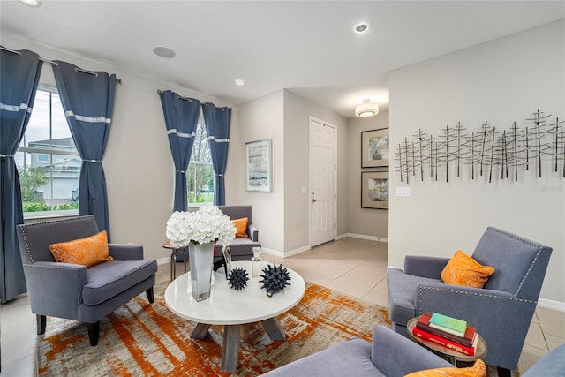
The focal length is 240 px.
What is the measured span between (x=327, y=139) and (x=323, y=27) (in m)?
2.74

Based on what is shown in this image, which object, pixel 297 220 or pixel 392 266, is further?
pixel 297 220

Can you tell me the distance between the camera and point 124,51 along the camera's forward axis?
2.88 metres

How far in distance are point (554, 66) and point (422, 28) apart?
1.32m

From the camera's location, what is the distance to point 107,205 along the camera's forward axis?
121 inches

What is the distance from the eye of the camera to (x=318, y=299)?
8.31 ft

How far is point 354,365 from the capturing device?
1.07 m

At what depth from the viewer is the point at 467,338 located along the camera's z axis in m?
1.09

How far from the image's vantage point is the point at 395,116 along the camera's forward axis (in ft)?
10.8

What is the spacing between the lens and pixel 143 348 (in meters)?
1.79

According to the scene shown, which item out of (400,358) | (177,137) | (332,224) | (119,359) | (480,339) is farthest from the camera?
(332,224)

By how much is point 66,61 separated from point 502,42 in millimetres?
4967

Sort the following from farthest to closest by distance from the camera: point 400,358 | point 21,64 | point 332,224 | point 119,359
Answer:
point 332,224
point 21,64
point 119,359
point 400,358

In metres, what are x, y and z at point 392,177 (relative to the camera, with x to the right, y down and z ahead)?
(1.53, -0.16, 3.35)

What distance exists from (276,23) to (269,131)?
77.4 inches

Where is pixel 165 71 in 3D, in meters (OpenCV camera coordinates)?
(-1.65, -1.65, 3.41)

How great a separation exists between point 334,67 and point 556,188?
272 cm

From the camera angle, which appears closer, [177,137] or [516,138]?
[516,138]

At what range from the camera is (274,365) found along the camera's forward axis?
1.60 m

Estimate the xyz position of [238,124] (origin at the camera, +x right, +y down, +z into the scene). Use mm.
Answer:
(-863, -1273, 4758)

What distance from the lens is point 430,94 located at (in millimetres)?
3021

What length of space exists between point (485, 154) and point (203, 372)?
3.38 metres

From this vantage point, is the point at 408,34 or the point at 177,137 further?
the point at 177,137
